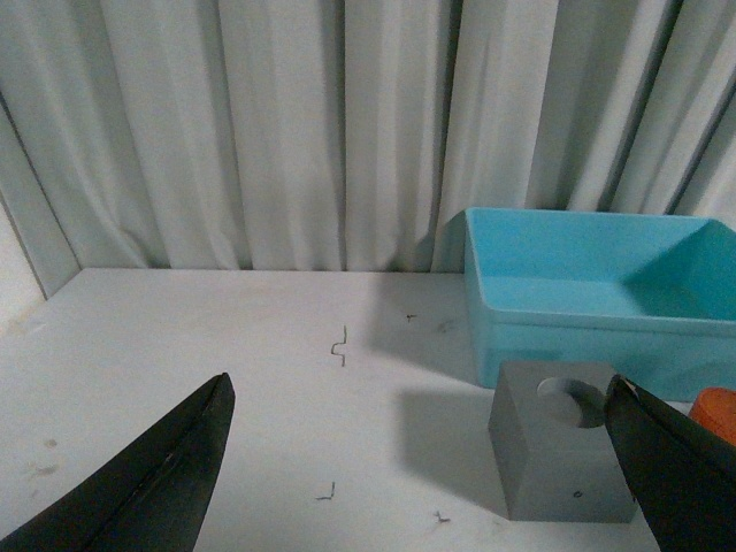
<question>How far ahead of the fingertips, along the gripper's axis, is the orange cylinder at (718, 409)?
A. 160.4 cm
B. 34.7 cm
C. 16.1 cm
D. 74.5 cm</question>
<answer>C.</answer>
<question>is the gripper right of the orange cylinder at (718, 409)
A. No
B. Yes</question>
<answer>A.</answer>
